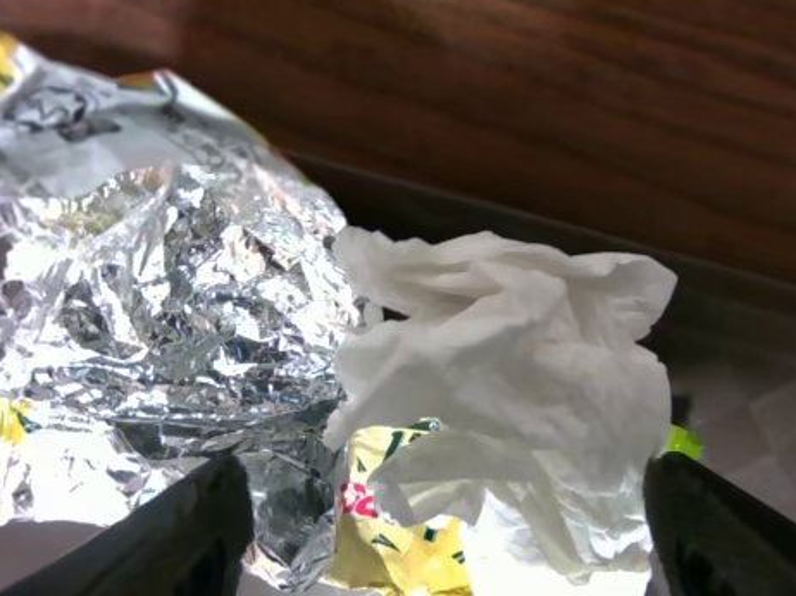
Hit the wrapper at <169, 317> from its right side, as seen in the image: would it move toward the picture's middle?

no

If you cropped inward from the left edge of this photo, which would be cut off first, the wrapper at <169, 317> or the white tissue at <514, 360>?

the wrapper

